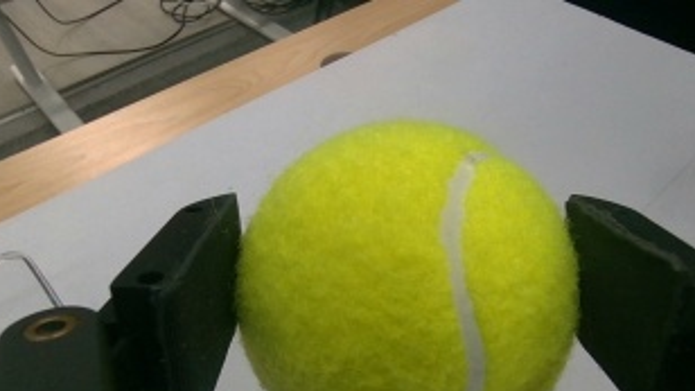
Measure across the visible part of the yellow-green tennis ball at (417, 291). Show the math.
Actual size: about 6.7 cm
Edges: (238, 291), (576, 291)
Apparent size = 576 - 238 = 338 px
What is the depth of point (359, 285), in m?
0.082
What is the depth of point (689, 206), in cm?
36.0
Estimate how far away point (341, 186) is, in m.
0.088
